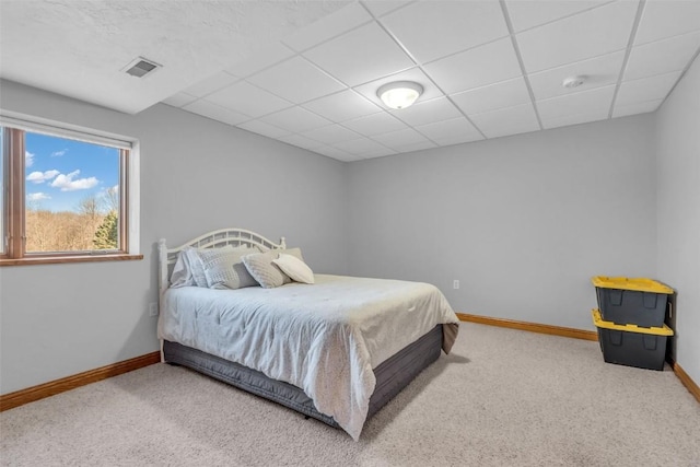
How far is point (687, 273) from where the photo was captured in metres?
2.46

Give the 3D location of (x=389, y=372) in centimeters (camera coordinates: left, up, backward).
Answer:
(-27, -94, -224)

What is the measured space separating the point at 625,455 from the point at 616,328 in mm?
1495

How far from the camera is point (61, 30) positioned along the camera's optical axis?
1.68m

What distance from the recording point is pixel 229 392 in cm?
243

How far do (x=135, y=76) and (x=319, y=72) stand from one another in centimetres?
123

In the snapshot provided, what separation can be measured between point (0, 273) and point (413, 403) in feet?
9.54

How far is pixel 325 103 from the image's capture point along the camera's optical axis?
3020 millimetres

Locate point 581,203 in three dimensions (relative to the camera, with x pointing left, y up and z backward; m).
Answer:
(-2.55, 0.33, -3.64)

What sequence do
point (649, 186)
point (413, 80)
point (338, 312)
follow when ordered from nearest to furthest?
point (338, 312), point (413, 80), point (649, 186)

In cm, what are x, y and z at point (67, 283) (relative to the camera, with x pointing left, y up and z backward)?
(212, -38, -247)

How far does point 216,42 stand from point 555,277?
3976 mm

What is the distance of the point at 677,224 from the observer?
105 inches

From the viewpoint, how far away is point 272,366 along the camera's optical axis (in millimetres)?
2105

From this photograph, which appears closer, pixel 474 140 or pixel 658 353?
pixel 658 353

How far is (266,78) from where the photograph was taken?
2.54 metres

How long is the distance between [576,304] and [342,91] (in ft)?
11.1

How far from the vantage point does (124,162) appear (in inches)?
116

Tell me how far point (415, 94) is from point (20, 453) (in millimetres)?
3376

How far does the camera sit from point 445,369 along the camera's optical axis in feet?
9.23

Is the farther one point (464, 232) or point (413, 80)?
point (464, 232)

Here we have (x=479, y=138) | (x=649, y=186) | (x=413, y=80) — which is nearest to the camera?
(x=413, y=80)
